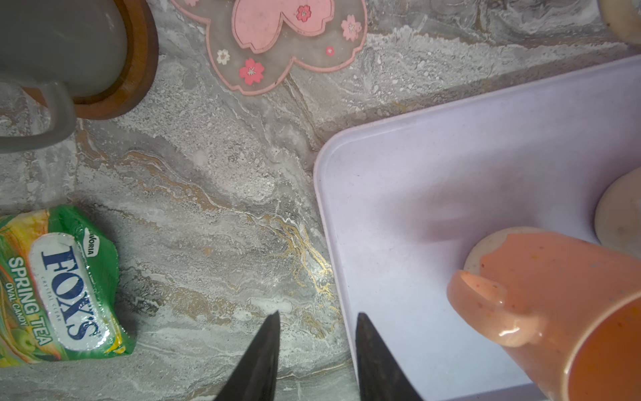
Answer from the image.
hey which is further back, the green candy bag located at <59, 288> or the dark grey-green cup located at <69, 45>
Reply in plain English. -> Out of the green candy bag located at <59, 288> and the dark grey-green cup located at <69, 45>, the one further from the camera is the green candy bag.
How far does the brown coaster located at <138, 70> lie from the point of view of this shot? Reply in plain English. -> The range from the camera to the brown coaster located at <138, 70> is 16.2 cm.
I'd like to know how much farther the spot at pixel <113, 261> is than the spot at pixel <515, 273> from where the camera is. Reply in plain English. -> Along the optical axis, the spot at pixel <113, 261> is offset behind the spot at pixel <515, 273> by 4.5 cm.
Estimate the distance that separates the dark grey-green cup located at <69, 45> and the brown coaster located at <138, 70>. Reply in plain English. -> The Euclidean distance from the dark grey-green cup located at <69, 45> to the brown coaster located at <138, 70> measures 3.6 cm.
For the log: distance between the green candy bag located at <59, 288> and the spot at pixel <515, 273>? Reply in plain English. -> The real-world distance between the green candy bag located at <59, 288> and the spot at pixel <515, 273> is approximately 33.7 cm.
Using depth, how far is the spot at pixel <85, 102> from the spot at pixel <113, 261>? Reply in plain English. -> The real-world distance between the spot at pixel <85, 102> and the spot at pixel <113, 261> is approximately 11.8 cm.
